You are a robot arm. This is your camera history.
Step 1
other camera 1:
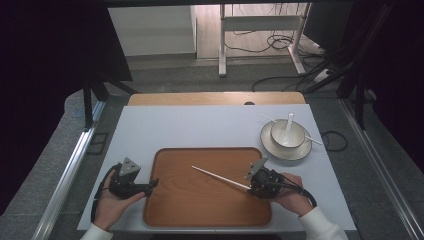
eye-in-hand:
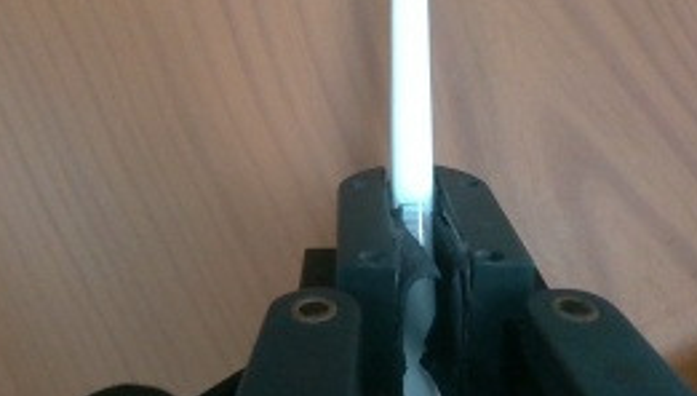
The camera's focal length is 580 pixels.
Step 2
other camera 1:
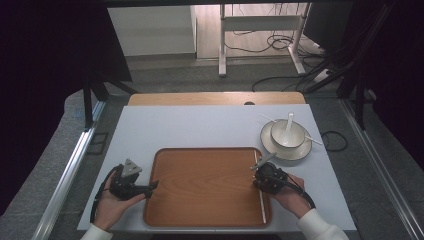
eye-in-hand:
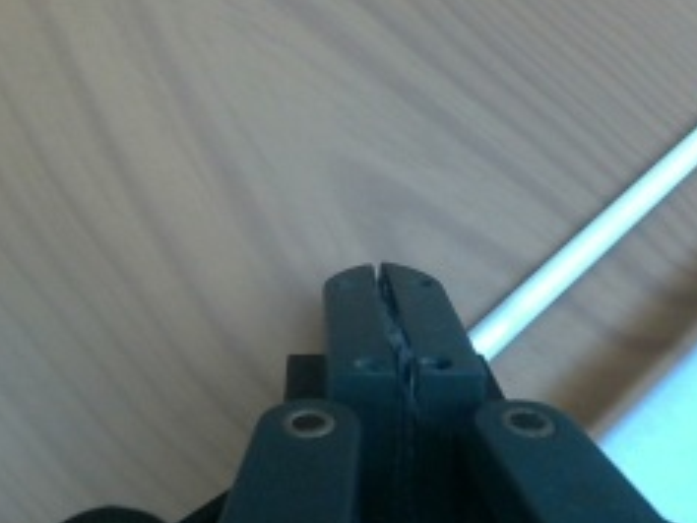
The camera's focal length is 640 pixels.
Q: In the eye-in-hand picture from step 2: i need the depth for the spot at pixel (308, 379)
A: About 8.2 cm
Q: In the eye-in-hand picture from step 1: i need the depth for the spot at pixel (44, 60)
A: About 12.8 cm
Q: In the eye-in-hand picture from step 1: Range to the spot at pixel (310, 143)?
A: About 12.6 cm
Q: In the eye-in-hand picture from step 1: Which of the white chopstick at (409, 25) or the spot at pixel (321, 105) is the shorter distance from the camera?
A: The white chopstick at (409, 25)
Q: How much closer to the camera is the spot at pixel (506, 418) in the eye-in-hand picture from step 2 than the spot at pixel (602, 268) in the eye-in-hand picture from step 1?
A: 5.3 cm
